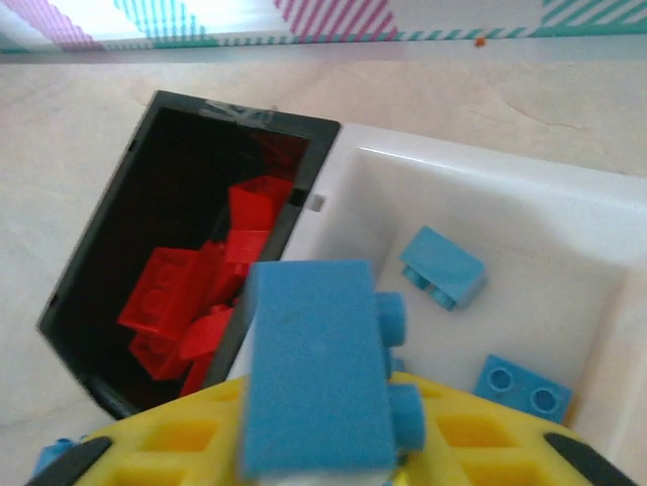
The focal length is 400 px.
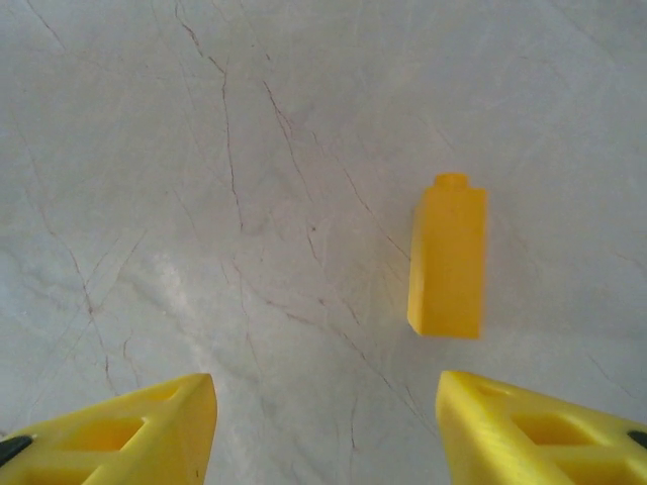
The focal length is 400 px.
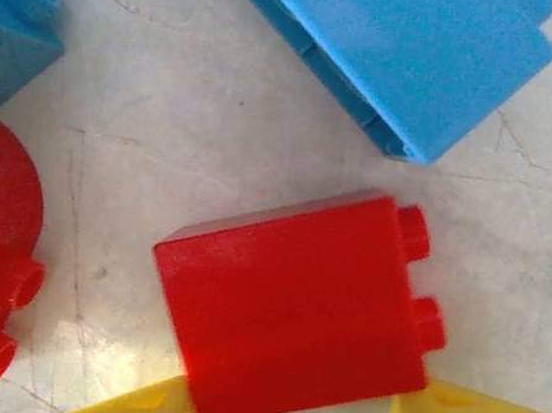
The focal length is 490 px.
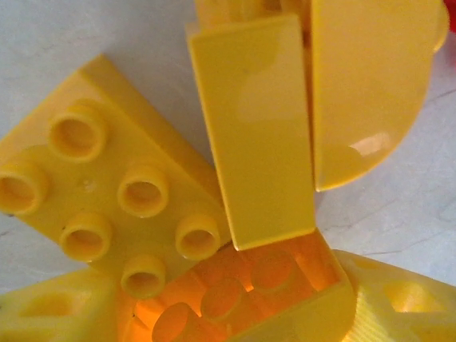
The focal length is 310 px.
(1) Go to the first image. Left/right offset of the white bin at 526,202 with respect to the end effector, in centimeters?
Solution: Should be 6.8 cm to the right.
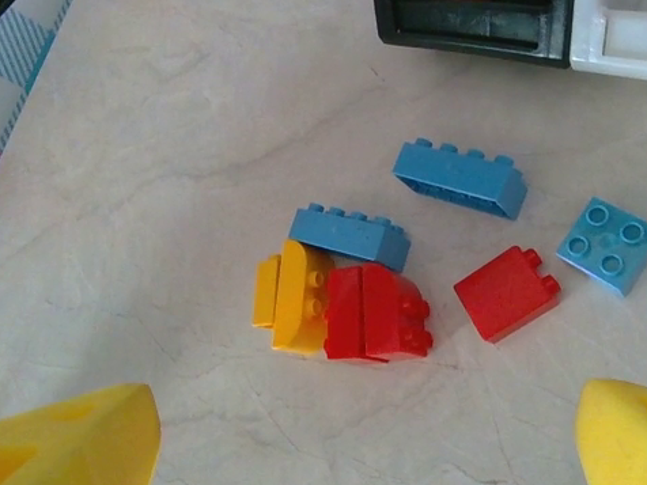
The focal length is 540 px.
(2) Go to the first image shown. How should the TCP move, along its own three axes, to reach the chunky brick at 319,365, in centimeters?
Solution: That's 0.1 cm to the left, 3.2 cm up and 2.4 cm back.
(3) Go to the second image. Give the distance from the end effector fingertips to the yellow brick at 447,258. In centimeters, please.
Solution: 4.5 cm.
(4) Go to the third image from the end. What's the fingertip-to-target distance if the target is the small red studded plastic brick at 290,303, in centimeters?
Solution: About 2.9 cm straight-line.
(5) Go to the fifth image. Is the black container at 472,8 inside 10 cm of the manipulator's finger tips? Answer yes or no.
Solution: No
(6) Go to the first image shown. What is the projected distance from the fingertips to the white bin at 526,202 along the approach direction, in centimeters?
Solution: Something like 5.7 cm.
